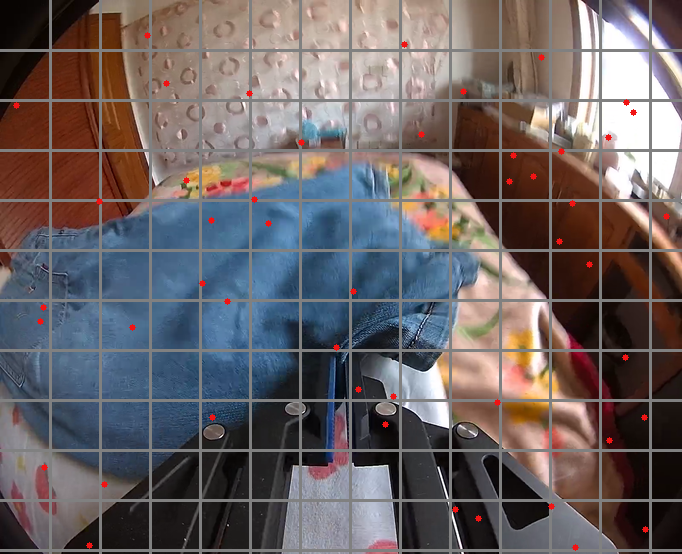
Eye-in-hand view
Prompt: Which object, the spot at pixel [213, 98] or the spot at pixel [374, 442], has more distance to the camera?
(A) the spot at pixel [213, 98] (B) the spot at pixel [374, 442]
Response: A

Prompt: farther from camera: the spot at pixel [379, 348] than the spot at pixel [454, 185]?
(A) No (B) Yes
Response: A

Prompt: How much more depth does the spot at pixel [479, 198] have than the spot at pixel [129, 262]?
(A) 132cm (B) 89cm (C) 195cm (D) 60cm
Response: A

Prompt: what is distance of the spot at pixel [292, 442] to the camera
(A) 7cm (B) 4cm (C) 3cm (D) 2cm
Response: A

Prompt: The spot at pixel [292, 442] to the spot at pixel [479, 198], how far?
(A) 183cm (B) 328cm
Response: A

